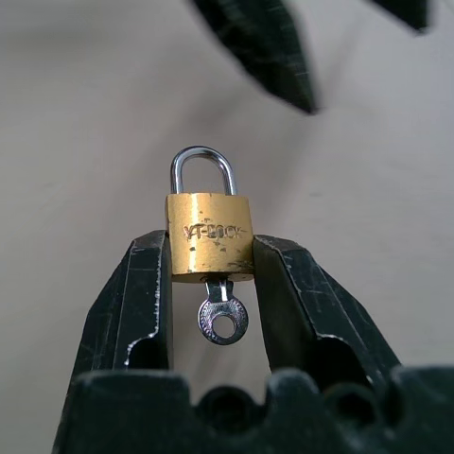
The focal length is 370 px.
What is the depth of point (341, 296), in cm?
7.0
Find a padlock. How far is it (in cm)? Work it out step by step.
Pixel: (210, 232)
Edge pixels: (166, 216), (248, 211)
Size in pixels = sqrt((248 - 166)**2 + (216 - 211)**2) = 82 px
Actual size ~ 2.3 cm
Depth = focal length * actual size / size in pixels = 370 * 2.3 / 82 = 10.4 cm
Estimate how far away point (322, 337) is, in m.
0.062
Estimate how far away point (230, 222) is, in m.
0.104
